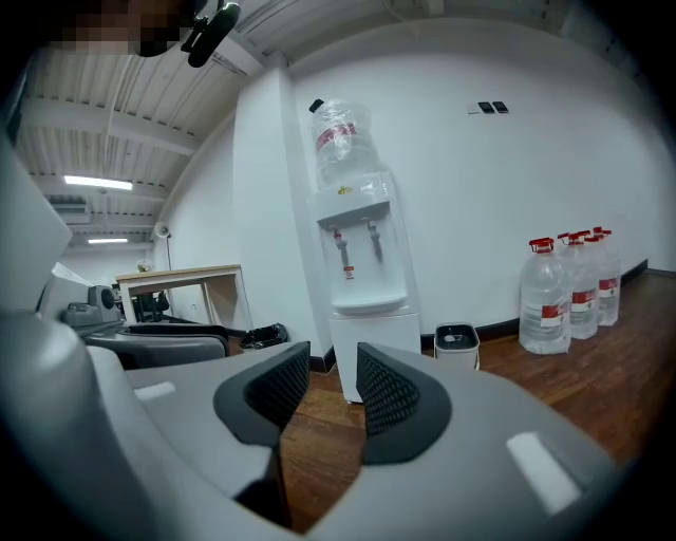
From this vantage point, how far off is the spot at 229,218 (centimeters)? Digits only.
Answer:
134
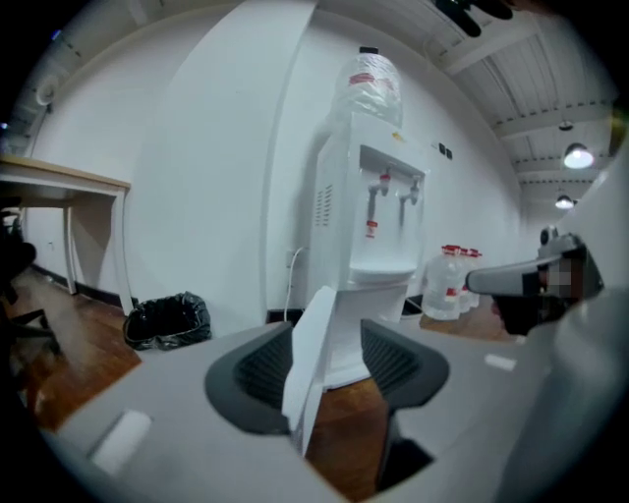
From this vantage point, how far off is the spot at 296,187 (centimeters)? Digits only.
Answer:
66
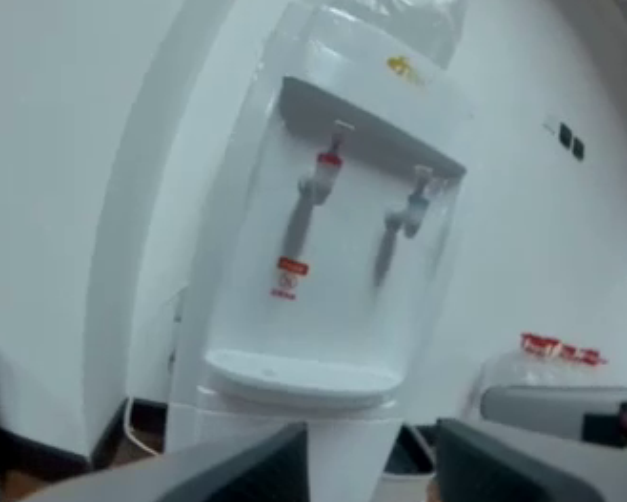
From this vantage point, how far off is the spot at 323,476 (centimeters)? Digits only.
Answer:
32
